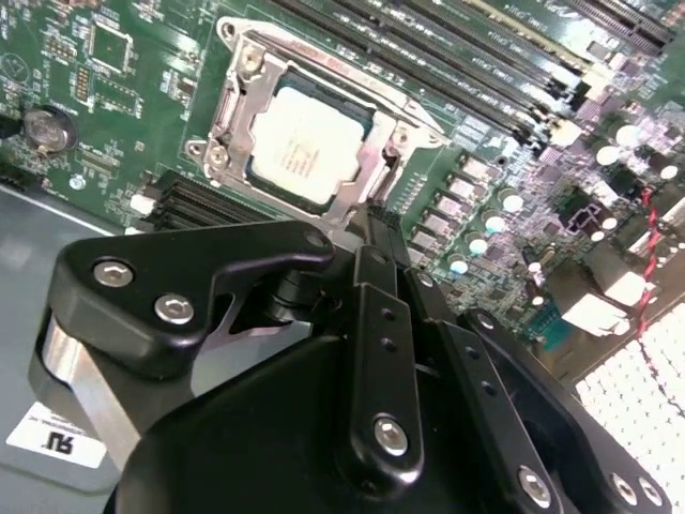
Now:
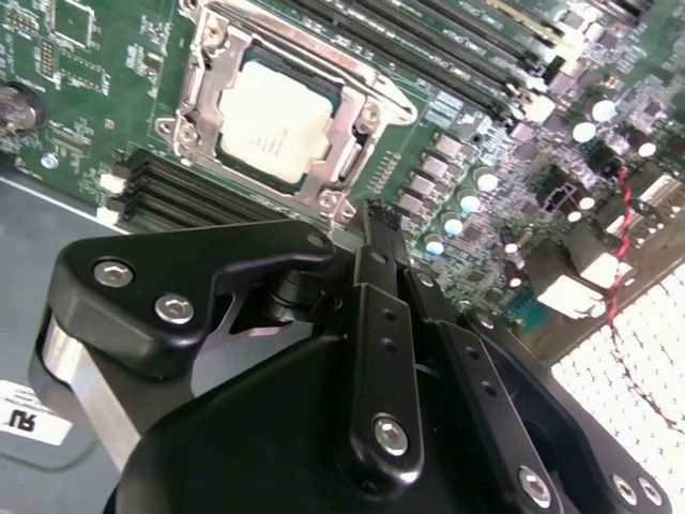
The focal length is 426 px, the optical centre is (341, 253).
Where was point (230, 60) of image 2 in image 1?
[265, 85]
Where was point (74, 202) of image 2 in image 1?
[100, 223]
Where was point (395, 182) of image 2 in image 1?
[420, 203]
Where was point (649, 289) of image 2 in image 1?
[674, 307]
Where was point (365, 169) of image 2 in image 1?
[393, 191]
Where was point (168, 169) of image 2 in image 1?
[196, 190]
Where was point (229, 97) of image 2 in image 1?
[262, 121]
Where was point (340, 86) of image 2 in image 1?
[372, 110]
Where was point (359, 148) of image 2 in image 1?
[387, 170]
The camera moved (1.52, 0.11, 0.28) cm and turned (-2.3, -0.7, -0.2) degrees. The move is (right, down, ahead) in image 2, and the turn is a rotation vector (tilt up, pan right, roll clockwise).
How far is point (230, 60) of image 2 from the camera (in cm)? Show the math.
In image 1: (265, 85)
Lens distortion: small
Corrected for the turn = (265, 85) rotated by (2.3, 0.7, 0.2) degrees = (270, 65)
Disparity in x = 270 - 230 = 40 px
Pixels from centre = 270 - 341 = -71 px
Depth = (focal length * move right - pixels from centre * move ahead) / disparity = (426 * 1.52 - (-71) * 0.28) / 40 = (647.52 - (-19.88)) / 40 = 667.4 / 40 = 16.7 cm
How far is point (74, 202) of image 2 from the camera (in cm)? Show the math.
In image 1: (100, 223)
Lens distortion: small
Corrected for the turn = (100, 223) rotated by (2.3, 0.7, 0.2) degrees = (106, 205)
Disparity in x = 106 - 74 = 32 px
Pixels from centre = 106 - 341 = -235 px
Depth = (focal length * move right - pixels from centre * move ahead) / disparity = (426 * 1.52 - (-235) * 0.28) / 32 = (647.52 - (-65.8)) / 32 = 713.32 / 32 = 22.3 cm
